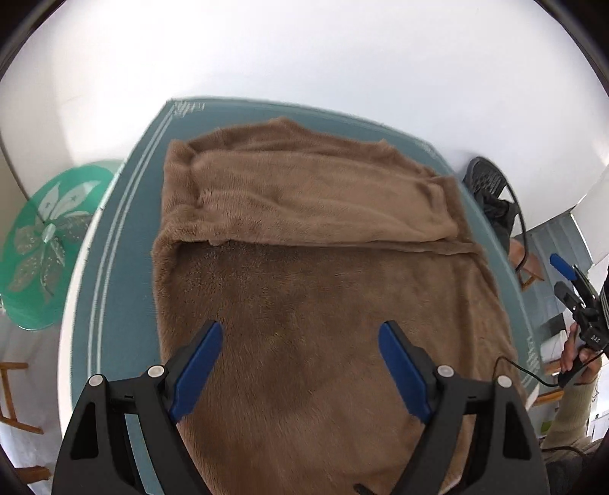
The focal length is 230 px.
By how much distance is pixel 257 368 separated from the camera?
176 mm

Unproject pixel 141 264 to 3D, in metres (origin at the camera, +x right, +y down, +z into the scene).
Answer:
(-0.169, 0.006, 0.204)

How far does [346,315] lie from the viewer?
0.734 feet

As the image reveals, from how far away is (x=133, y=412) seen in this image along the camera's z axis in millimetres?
53

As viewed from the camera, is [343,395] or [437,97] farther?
[437,97]

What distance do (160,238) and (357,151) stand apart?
33.0cm

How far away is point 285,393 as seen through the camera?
0.170m

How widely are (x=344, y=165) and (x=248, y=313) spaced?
0.252m

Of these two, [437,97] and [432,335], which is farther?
[437,97]

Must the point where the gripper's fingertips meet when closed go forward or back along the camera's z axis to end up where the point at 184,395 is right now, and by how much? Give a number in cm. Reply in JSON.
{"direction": "back", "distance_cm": 7.0}

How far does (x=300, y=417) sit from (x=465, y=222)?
1.359 ft

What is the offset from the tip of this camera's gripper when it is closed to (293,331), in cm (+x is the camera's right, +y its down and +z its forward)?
(-0.8, 3.0, 7.1)

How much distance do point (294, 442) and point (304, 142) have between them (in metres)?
0.382

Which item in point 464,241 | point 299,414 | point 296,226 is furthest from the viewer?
point 464,241

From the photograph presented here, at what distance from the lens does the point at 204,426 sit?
5.36 inches

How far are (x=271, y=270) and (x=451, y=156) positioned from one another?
2.505ft

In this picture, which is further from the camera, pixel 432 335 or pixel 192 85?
pixel 192 85

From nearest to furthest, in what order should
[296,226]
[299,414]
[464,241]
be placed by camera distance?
1. [299,414]
2. [296,226]
3. [464,241]

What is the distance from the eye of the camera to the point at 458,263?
1.034ft

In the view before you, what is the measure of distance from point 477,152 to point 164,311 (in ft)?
3.160

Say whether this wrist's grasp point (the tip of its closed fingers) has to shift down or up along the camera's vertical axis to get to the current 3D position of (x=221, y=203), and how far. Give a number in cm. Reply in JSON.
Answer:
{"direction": "up", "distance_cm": 9.0}

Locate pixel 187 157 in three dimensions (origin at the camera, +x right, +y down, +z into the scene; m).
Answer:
(-0.147, -0.130, 0.256)

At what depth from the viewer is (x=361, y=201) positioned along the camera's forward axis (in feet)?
0.947

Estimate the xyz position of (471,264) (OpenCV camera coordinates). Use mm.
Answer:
(288, 10, 322)

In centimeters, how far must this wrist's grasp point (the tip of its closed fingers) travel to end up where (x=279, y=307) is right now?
8.2

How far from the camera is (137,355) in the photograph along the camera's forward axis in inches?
6.31

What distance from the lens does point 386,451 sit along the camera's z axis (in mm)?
153
